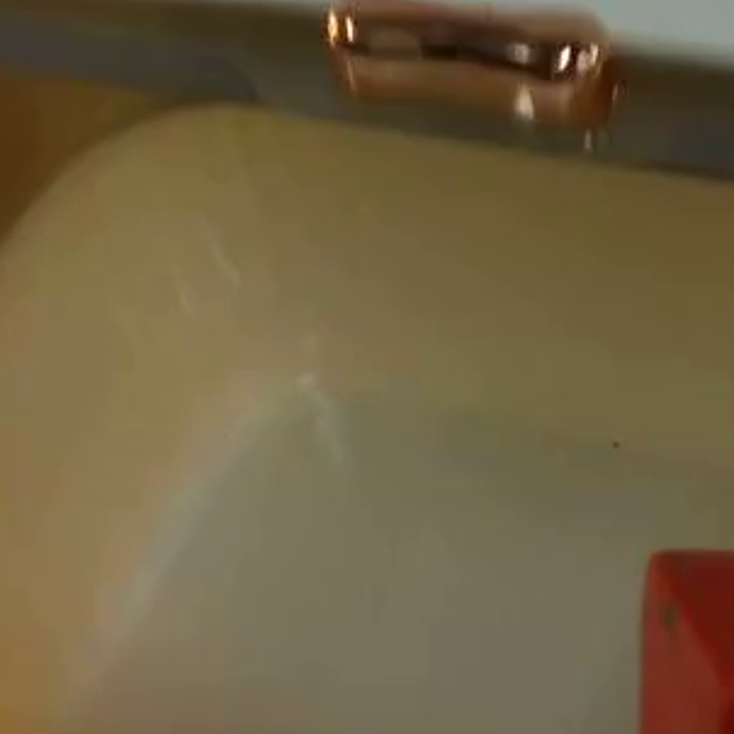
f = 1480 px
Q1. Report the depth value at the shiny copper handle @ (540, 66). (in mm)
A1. 234 mm.

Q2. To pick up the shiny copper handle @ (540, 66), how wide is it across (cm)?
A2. 1.5 cm.

